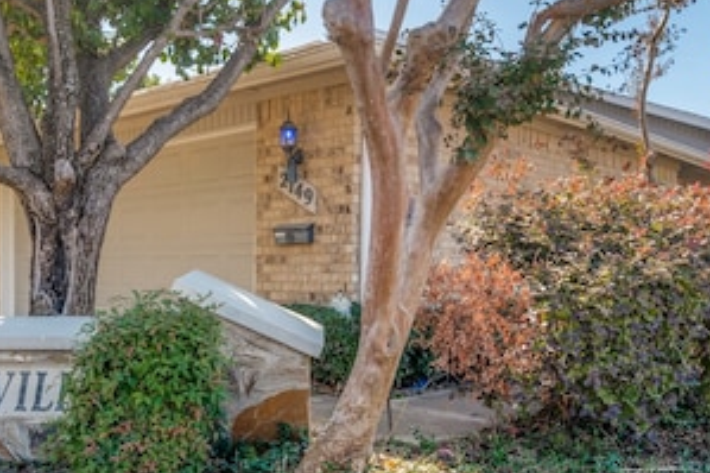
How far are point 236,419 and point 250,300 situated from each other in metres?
0.71

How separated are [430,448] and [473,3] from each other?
2.40 metres

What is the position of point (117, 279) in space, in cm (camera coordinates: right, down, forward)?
(-355, 65, 1126)

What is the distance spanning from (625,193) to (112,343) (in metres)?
3.79

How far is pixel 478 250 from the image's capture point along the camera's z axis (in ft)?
17.6

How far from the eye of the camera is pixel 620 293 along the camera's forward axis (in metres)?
4.38

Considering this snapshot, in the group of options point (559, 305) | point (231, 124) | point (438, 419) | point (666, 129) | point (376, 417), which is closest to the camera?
point (376, 417)

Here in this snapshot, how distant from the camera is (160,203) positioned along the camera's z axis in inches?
430

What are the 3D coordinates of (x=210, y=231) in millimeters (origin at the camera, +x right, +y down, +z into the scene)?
(-1955, -44, 10249)

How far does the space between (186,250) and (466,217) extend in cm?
569

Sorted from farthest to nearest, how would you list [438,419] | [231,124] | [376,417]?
[231,124] → [438,419] → [376,417]

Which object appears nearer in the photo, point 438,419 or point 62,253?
point 438,419

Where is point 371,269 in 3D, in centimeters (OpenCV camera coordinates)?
(7, 16, 357)

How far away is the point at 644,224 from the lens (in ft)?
17.0

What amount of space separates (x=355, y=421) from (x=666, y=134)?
37.0ft

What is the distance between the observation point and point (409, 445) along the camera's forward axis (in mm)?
4465

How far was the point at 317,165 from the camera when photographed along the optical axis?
27.8ft

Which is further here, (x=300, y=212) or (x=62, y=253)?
(x=300, y=212)

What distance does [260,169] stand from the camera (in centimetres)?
923

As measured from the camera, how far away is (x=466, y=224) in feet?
18.8

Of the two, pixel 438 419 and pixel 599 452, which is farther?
pixel 438 419

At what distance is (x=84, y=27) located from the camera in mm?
7338

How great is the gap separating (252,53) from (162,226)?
3.82 meters
